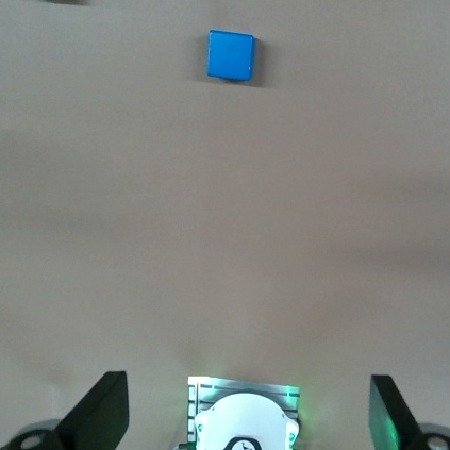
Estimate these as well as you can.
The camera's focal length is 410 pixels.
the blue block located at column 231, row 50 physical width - 5.2 centimeters
